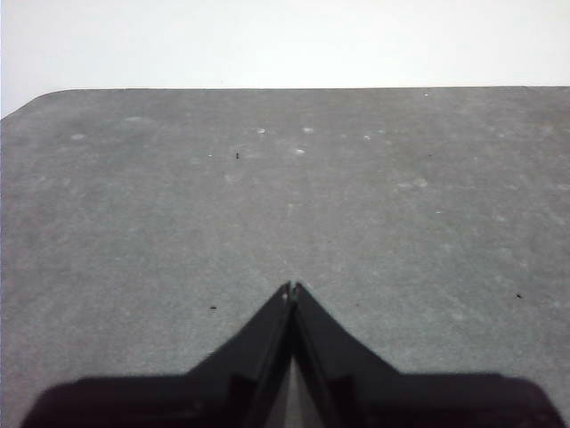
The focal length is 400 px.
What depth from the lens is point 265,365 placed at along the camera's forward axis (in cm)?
8.3

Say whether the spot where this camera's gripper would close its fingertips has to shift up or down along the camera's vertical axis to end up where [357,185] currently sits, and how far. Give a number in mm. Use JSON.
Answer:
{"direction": "up", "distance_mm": 58}

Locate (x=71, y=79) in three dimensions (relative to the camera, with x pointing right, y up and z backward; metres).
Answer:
(-0.378, 0.232, -0.699)

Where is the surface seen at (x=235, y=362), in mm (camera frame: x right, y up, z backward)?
(-11, -30, -83)

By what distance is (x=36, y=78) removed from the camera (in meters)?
0.69

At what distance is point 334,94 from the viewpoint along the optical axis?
70.2cm

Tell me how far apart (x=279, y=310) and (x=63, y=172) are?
1.414 ft

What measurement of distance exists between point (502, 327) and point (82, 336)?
276 millimetres

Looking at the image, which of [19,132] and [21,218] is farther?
[19,132]

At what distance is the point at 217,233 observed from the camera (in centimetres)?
35.9

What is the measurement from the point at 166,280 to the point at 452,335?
206 mm

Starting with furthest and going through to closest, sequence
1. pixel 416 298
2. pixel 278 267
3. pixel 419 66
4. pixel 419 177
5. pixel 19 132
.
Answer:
pixel 419 66
pixel 19 132
pixel 419 177
pixel 278 267
pixel 416 298

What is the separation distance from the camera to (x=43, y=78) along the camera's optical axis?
0.69 metres

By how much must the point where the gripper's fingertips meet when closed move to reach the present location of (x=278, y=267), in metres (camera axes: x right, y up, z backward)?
(-0.011, -0.015, -0.189)

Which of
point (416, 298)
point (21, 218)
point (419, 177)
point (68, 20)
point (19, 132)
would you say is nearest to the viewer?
point (416, 298)

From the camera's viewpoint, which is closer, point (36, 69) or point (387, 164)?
point (387, 164)

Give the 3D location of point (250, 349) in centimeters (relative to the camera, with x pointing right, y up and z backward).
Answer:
(-0.9, -2.9, -8.8)

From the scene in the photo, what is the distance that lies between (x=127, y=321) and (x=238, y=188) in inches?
7.49

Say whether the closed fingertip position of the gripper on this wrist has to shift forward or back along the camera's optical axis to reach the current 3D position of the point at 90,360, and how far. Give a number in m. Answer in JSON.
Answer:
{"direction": "forward", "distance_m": 0.115}

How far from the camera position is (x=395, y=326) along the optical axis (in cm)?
27.2

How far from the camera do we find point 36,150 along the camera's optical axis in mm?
502

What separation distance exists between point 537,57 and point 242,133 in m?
0.56

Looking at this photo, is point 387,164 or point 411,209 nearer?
point 411,209

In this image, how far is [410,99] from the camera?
68.5 centimetres

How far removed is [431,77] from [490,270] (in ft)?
1.70

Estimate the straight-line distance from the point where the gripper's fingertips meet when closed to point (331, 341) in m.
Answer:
0.04

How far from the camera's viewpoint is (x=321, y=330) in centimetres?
9.7
